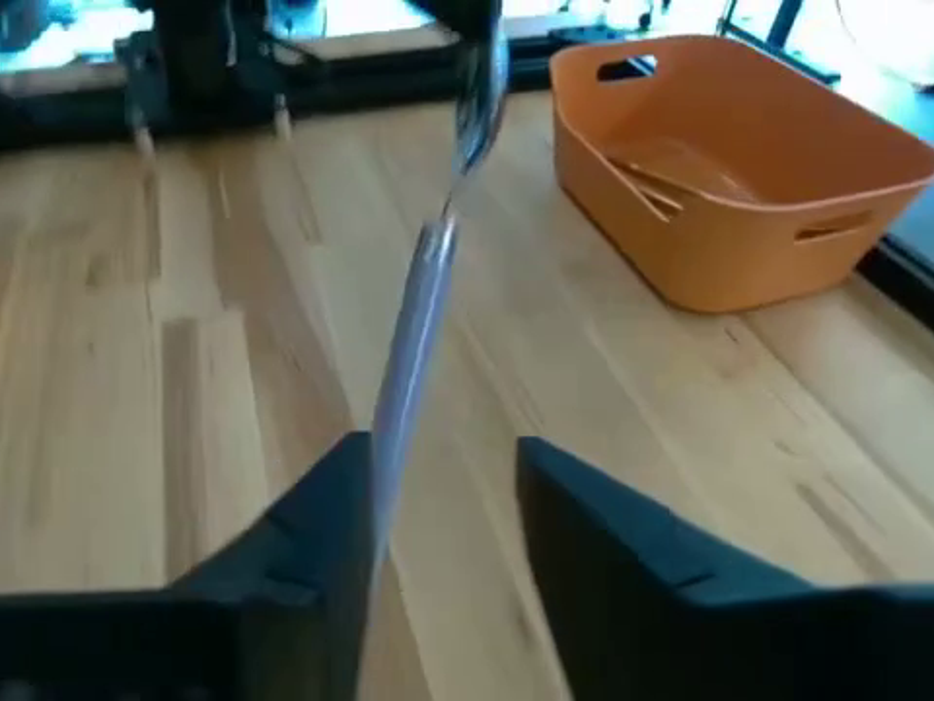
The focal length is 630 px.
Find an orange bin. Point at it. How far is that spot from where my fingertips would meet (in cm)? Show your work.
Where the fingertips would meet: at (461, 458), depth: about 10.9 cm
Orange bin: at (736, 174), depth: about 44.3 cm
Forward = object depth - fingertip depth = 44.3 - 10.9 = 33.4 cm
Right of the fingertips: about 22.7 cm
Down from the fingertips: about -14.4 cm
Total distance = sqrt(forward^2 + right^2 + down^2) = sqrt(33.4^2 + 22.7^2 + (-14.4)^2) = 42.9 cm
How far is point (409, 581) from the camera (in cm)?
24.7
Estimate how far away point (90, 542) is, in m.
0.258
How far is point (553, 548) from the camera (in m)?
0.084
